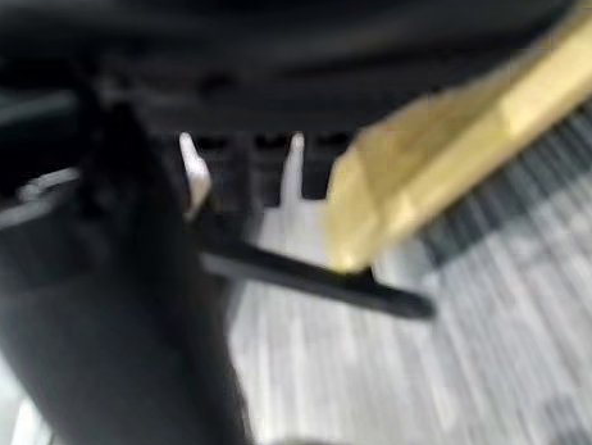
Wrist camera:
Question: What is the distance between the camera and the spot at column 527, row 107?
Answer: 25.8 cm

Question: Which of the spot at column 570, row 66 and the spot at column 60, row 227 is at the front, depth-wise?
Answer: the spot at column 60, row 227

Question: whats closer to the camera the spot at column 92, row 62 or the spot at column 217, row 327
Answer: the spot at column 92, row 62

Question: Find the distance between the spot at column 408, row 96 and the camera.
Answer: 6.3 cm

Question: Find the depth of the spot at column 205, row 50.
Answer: 4.6 cm

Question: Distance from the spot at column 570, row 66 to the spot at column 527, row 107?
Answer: 3.1 cm

